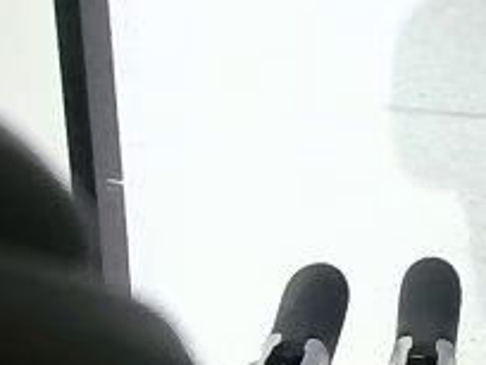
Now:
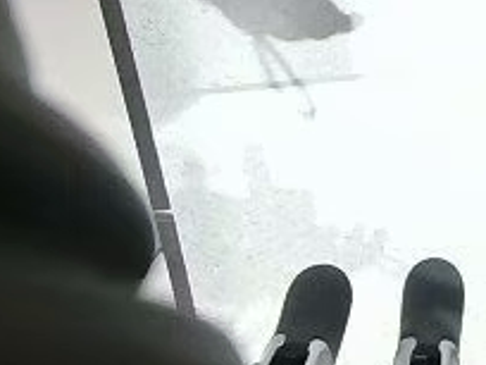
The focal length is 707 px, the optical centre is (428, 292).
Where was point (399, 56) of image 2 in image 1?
[349, 89]
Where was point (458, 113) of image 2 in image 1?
[396, 148]
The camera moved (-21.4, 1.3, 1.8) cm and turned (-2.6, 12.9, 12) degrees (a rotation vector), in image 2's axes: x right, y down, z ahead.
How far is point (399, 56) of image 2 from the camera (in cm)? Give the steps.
Same point in image 1: (349, 89)
Lens distortion: small
With the camera's turn undone = (349, 89) rotated by (2.6, -12.9, -12) degrees = (131, 80)
Parallax in x = 131 − 399 = -268 px
Pixels from centre = 131 − 428 = -297 px
Depth = (focal length × move right − pixels from centre × move ahead) / parallax = (707 × (-21.4) − (-297) × 1.8) / (-268) = (-15129.8 − (-534.6)) / (-268) = -14595.2 / (-268) = 54.5 cm
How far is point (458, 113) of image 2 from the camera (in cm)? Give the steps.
Same point in image 1: (396, 148)
Lens distortion: small
With the camera's turn undone = (396, 148) rotated by (2.6, -12.9, -12) degrees = (197, 135)
Parallax in x = 197 − 458 = -261 px
Pixels from centre = 197 − 428 = -231 px
Depth = (focal length × move right − pixels from centre × move ahead) / parallax = (707 × (-21.4) − (-231) × 1.8) / (-261) = (-15129.8 − (-415.8)) / (-261) = -14714 / (-261) = 56.4 cm
